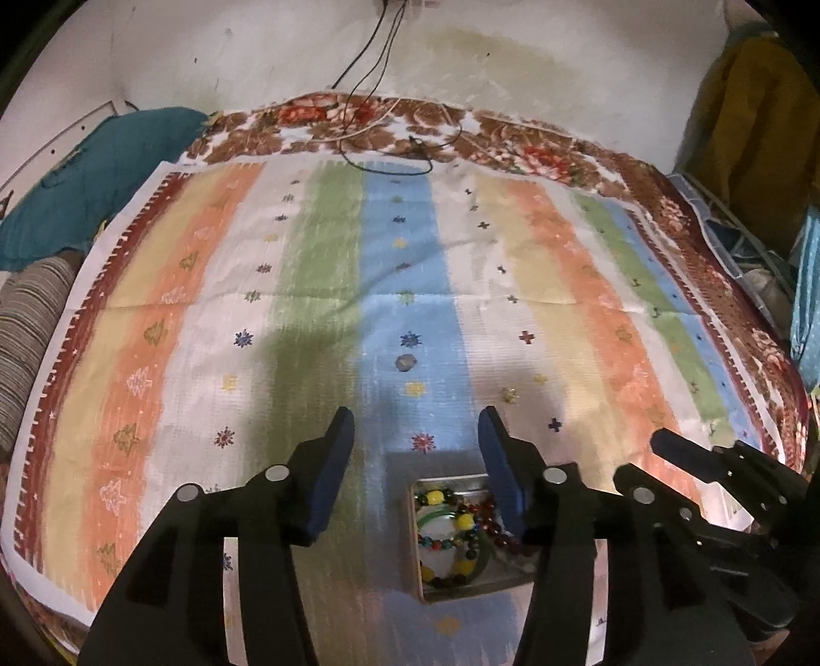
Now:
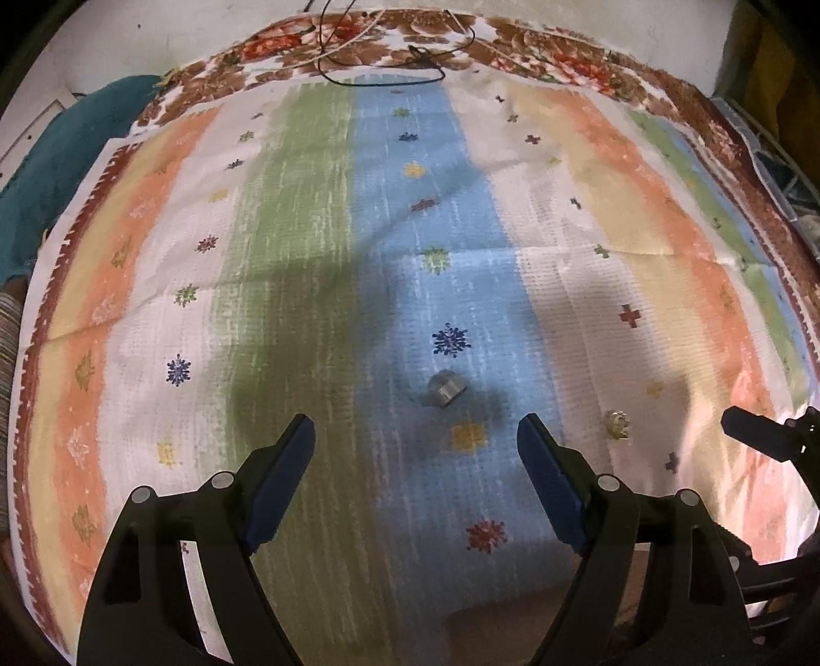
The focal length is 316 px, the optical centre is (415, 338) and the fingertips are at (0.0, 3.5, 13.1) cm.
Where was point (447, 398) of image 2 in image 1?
[406, 368]
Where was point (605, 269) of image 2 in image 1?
[513, 310]
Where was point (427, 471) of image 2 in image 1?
[391, 402]
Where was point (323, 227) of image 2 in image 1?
[342, 272]
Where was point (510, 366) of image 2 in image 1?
[442, 355]
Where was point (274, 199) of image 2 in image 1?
[311, 249]
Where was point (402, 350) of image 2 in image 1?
[383, 341]
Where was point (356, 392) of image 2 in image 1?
[356, 360]
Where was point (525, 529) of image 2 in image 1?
[447, 443]
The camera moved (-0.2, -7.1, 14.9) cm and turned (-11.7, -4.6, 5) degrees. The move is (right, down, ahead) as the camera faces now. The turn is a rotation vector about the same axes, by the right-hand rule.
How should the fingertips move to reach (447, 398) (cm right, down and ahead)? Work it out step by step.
Same point in image 1: (406, 368)
Lens distortion: small
Corrected for the turn = (406, 368) rotated by (11.7, 4.6, -5) degrees = (431, 303)
Parallax in y = 303 - 398 = -95 px
Pixels from centre = 303 - 338 = -35 px
Depth = (focal length * move down - pixels from centre * move ahead) / parallax = (316 * (-7.1) - (-35) * 14.9) / (-95) = (-2243.6 - (-521.5)) / (-95) = -1722.1 / (-95) = 18.1 cm
Right of the camera = (x - centre x) * depth / focal length = (447 - 415) * 18.1 / 316 = 1.8 cm
Down from the camera = (y - centre y) * depth / focal length = (398 - 338) * 18.1 / 316 = 3.4 cm
Offset = (right, down, depth) - fingertips = (1.8, 3.4, 18.1) - (0.0, 3.5, 13.1) = (1.8, -0.1, 5.0) cm
Is that point where the fingertips would close? no
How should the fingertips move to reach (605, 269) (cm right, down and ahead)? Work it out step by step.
Same point in image 1: (513, 310)
Lens distortion: too large to triangulate
Estimated depth ~ 21.5 cm
Right of the camera ~ 15.2 cm
Down from the camera ~ -5.5 cm
Offset = (right, down, depth) - fingertips = (15.2, -5.5, 21.5) - (0.0, 3.5, 13.1) = (15.2, -9.0, 8.4) cm
Is that point where the fingertips would close? no
